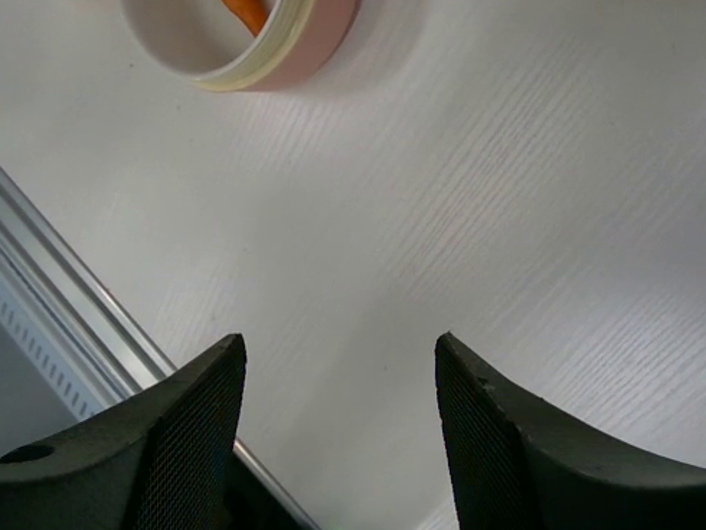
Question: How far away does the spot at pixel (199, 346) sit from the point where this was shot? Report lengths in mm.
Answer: 380

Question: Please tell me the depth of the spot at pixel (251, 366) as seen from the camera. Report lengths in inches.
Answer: 14.1

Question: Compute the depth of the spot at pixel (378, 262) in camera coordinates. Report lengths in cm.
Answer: 29.6

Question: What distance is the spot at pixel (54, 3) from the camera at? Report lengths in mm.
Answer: 383

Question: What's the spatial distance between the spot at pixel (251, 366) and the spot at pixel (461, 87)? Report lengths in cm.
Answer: 21.2

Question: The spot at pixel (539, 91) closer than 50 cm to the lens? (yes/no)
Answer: yes

